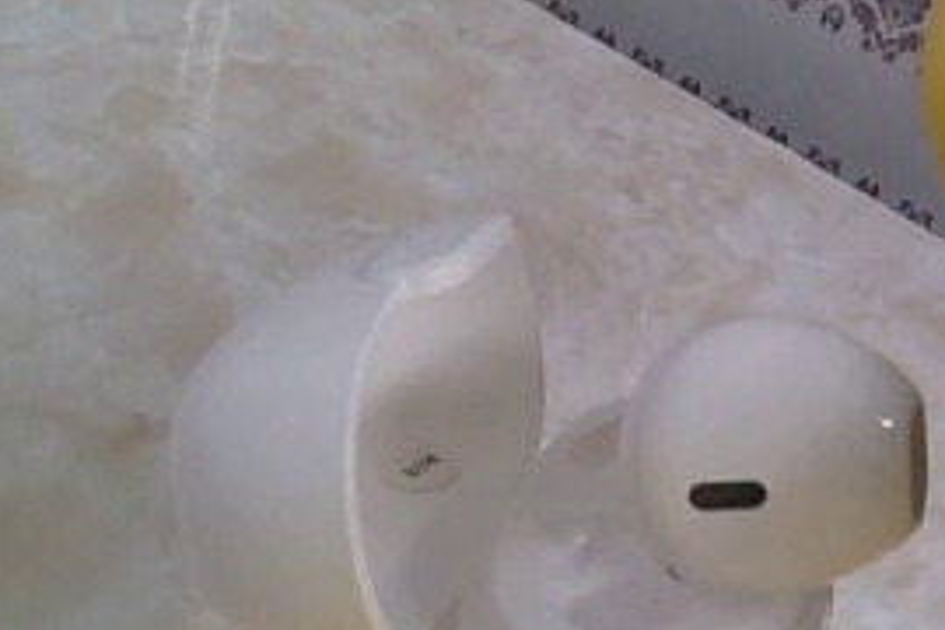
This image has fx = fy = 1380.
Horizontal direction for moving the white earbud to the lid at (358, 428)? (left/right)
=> Left.
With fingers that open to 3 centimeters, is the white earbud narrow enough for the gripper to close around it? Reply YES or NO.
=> YES.
